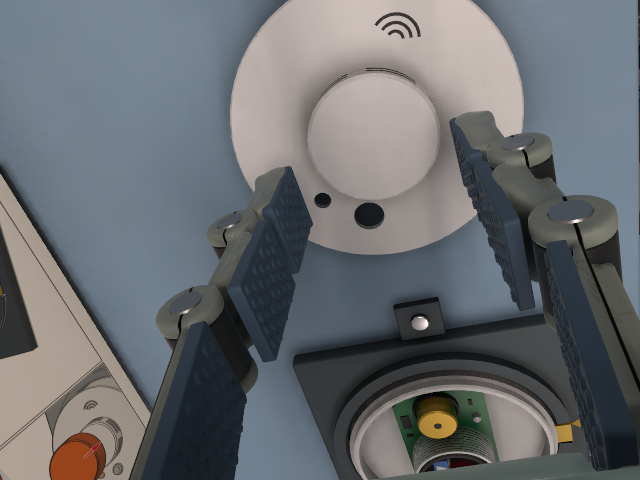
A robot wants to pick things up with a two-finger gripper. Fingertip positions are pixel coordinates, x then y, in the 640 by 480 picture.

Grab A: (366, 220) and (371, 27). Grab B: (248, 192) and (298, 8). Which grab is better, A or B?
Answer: A

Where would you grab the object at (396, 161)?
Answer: [[285, 136], [467, 129]]

